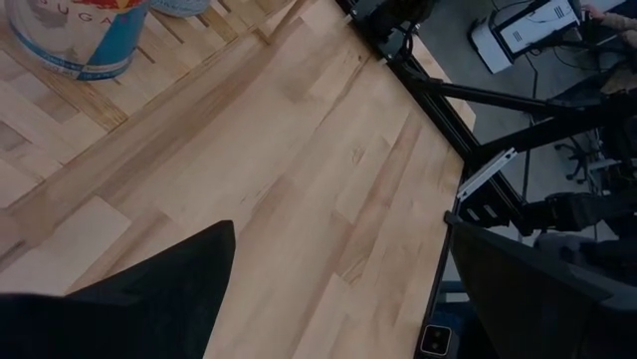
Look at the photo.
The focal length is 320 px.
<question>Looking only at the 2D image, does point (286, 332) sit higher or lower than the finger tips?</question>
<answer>Lower</answer>
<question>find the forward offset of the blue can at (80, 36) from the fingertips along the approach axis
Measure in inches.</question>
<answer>Roughly 2.2 inches</answer>
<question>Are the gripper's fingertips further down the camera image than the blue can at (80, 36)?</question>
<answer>Yes</answer>
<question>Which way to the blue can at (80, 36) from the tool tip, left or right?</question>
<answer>Left</answer>
